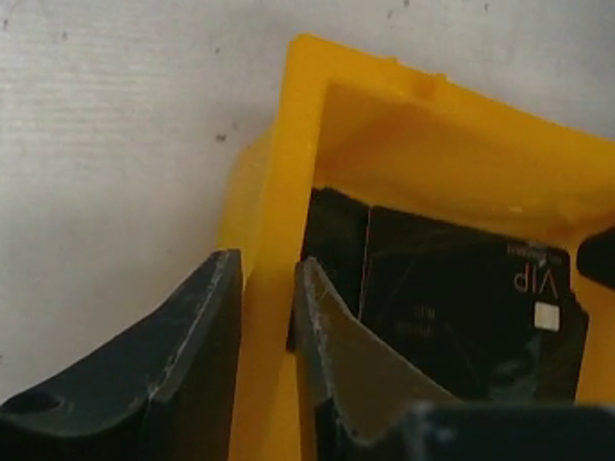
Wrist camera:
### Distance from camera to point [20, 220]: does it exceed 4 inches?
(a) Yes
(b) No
(a)

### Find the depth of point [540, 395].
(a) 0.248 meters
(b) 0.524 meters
(a)

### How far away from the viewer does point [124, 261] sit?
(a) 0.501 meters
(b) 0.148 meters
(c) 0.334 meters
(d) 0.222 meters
(d)

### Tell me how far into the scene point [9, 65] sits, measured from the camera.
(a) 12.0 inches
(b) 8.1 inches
(b)

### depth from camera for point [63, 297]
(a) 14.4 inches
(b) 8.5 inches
(b)

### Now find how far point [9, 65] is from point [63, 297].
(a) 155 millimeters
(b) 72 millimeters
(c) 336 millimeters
(b)

